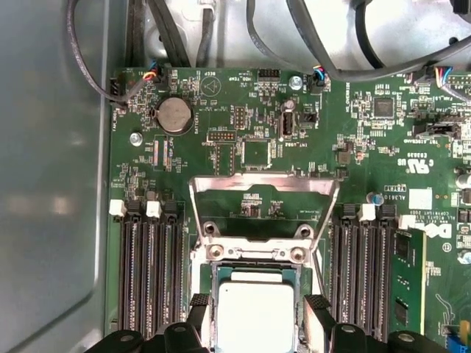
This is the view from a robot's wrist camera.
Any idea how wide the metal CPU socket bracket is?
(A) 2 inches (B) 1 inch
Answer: A
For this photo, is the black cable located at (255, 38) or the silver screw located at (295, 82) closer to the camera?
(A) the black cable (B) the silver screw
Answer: A
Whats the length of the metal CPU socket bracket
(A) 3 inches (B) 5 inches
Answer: A
